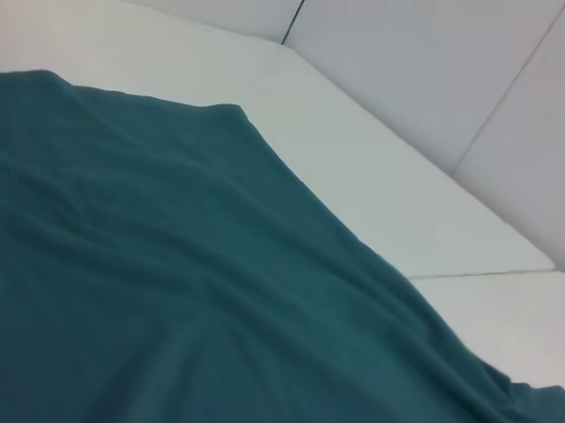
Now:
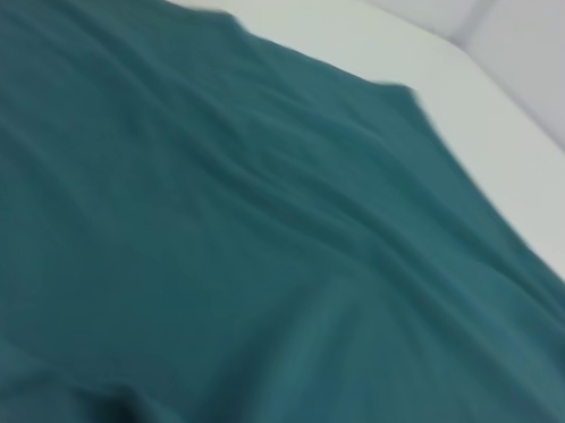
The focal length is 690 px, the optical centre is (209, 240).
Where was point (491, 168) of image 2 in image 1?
[322, 167]
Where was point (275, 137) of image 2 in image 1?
[106, 192]
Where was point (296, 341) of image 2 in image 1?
[142, 400]
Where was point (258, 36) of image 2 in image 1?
[78, 86]
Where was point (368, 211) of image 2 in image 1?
[203, 246]
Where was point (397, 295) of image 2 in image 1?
[238, 323]
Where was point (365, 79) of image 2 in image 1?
[193, 105]
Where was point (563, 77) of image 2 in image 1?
[378, 64]
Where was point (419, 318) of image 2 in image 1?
[259, 341]
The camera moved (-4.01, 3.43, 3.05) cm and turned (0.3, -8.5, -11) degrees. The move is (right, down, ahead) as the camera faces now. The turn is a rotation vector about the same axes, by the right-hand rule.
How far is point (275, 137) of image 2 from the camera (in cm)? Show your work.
In image 1: (106, 192)
Lens distortion: small
Corrected for the turn = (106, 192) rotated by (-0.3, 8.5, 11) degrees = (219, 187)
Parallax in x = 219 - 275 = -56 px
Pixels from centre = 219 - 209 = 10 px
Depth = (focal length × move right - pixels from centre × move ahead) / parallax = (690 × (-4.01) - 10 × 3.05) / (-56) = (-2766.9 - 30.5) / (-56) = -2797.4 / (-56) = 50.0 cm
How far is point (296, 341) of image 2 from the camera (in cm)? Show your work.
In image 1: (142, 400)
Lens distortion: small
Corrected for the turn = (142, 400) rotated by (-0.3, 8.5, 11) degrees = (214, 397)
Parallax in x = 214 - 296 = -82 px
Pixels from centre = 214 - 209 = 5 px
Depth = (focal length × move right - pixels from centre × move ahead) / parallax = (690 × (-4.01) - 5 × 3.05) / (-82) = (-2766.9 - 15.25) / (-82) = -2782.15 / (-82) = 33.9 cm
